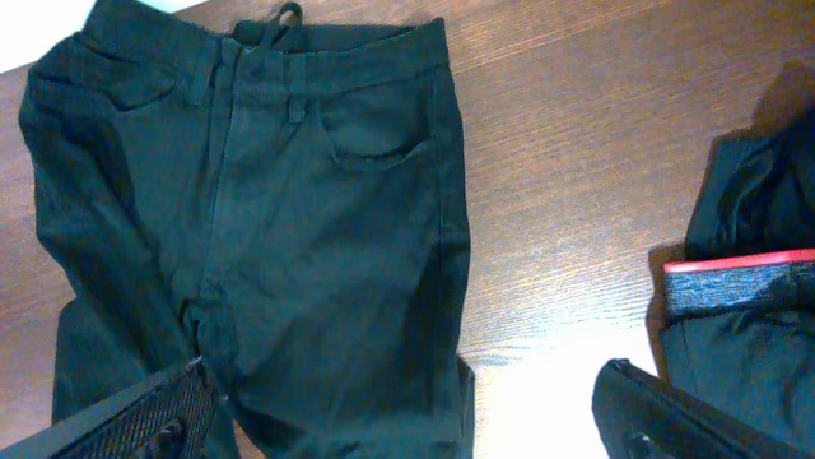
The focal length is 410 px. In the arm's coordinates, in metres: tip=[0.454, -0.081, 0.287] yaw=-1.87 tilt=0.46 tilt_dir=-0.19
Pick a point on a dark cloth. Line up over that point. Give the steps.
Dark cloth: at (740, 335)
Spot straight below the gripper: (421, 279)
Gap right in the picture ≈ 0.263 m
Gap up in the picture ≈ -0.045 m
Picture right, in the arm's axes = (cos(yaw), sin(yaw)) = (cos(-1.87), sin(-1.87)) = (-0.295, -0.956)
Picture up, in the arm's axes = (-sin(yaw), cos(yaw)) = (0.956, -0.295)
Move = gap right × picture right + gap up × picture up = 0.263 × (-0.295, -0.956) + (-0.045) × (0.956, -0.295) = (-0.121, -0.238) m
New position = tip + move = (0.454, -0.081) + (-0.121, -0.238) = (0.333, -0.319) m
Distance to move = √((-0.121)² + (-0.238)²) = 0.267 m
Lined up to begin with (within 0.02 m)? 0.267 ≥ 0.02, so no
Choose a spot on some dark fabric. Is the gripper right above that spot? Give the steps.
Dark fabric: at (252, 230)
Spot straight below the gripper: (421, 279)
Gap right in the picture ≈ -0.155 m
Gap up in the picture ≈ 0.042 m
Picture right, in the arm's axes = (cos(yaw), sin(yaw)) = (cos(-1.87), sin(-1.87)) = (-0.295, -0.956)
Picture up, in the arm's axes = (-sin(yaw), cos(yaw)) = (0.956, -0.295)
Move = gap right × picture right + gap up × picture up = -0.155 × (-0.295, -0.956) + 0.042 × (0.956, -0.295) = (0.086, 0.136) m
New position = tip + move = (0.454, -0.081) + (0.086, 0.136) = (0.540, 0.055) m
Distance to move = √(0.086² + 0.136²) = 0.161 m
Lined up (within 0.02 m)? 0.161 ≥ 0.02, so no
